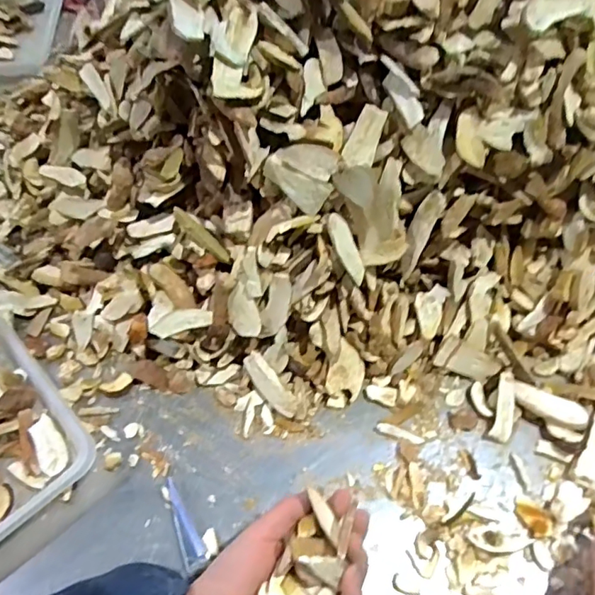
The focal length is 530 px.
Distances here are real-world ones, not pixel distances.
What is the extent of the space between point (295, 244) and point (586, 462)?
1.037 feet

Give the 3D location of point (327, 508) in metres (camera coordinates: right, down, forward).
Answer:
(0.021, 0.145, 0.353)

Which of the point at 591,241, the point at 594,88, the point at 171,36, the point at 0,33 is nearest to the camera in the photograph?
the point at 171,36

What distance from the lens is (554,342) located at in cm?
50.5

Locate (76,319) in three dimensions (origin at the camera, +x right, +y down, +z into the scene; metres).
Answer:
(-0.213, 0.022, 0.502)

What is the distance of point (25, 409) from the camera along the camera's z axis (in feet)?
1.487

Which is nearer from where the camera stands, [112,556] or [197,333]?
[112,556]

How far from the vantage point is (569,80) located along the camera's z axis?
1.383ft

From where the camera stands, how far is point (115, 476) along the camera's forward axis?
444 mm

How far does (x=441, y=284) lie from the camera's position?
498 mm

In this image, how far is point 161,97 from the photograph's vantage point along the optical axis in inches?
17.67

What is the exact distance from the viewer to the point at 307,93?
0.435 metres

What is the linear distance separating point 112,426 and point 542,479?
0.383 metres

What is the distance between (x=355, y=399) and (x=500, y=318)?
16.2 cm

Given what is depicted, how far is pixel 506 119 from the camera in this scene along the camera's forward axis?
423mm

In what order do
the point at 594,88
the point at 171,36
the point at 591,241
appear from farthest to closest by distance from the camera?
the point at 591,241
the point at 594,88
the point at 171,36

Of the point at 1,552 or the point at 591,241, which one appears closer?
the point at 1,552

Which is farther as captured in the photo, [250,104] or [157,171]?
[157,171]

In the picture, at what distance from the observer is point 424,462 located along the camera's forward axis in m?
0.456

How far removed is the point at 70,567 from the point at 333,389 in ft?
0.851

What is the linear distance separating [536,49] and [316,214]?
201 mm

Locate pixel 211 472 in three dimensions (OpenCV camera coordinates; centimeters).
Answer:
(-7.5, 15.2, 44.8)

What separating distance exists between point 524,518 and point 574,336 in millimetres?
184
